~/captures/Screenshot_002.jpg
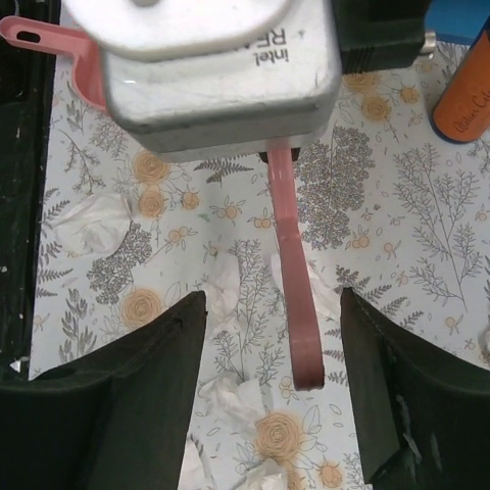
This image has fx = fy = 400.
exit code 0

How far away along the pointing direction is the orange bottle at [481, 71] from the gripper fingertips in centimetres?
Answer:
22.1
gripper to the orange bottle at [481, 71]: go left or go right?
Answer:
right
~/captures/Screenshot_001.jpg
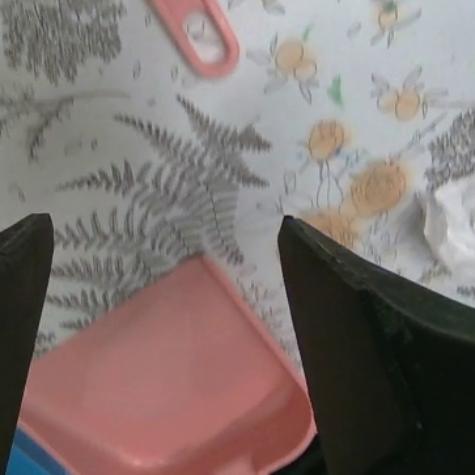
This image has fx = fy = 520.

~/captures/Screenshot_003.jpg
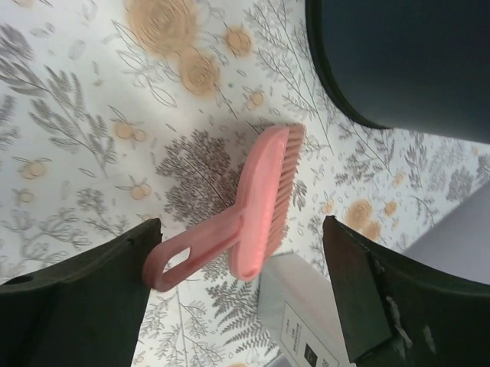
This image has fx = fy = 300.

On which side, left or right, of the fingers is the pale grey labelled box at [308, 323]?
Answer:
right
